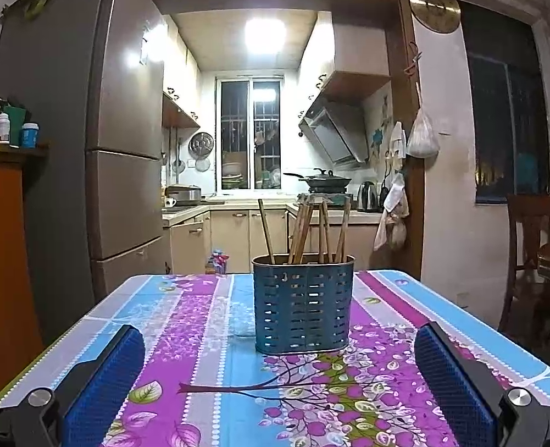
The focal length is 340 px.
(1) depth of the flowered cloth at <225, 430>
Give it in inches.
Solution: 12.1 in
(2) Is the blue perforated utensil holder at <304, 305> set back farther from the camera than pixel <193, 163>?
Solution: nope
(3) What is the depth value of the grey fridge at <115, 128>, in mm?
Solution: 1022 mm
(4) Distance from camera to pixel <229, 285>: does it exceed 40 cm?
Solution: yep
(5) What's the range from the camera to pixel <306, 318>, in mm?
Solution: 476 mm
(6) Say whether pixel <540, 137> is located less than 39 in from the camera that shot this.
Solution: nope
